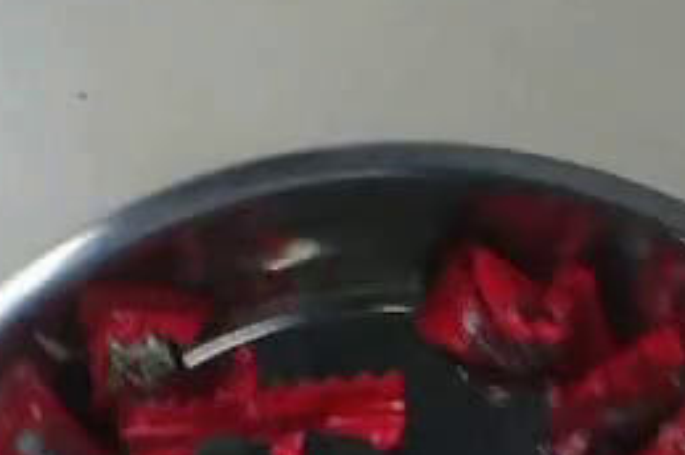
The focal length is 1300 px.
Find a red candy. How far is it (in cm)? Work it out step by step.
Pixel: (506, 324)
Opposite edges: (429, 298), (606, 332)
Size in pixels = √((606 - 429)² + (332 - 298)²) = 180 px
Real size ≈ 3.7 cm
Depth = focal length · real size / size in pixels = 1300 · 3.7 / 180 = 26.7 cm
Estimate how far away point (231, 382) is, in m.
0.266
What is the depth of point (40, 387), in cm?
26.0
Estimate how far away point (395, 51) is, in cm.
31.7
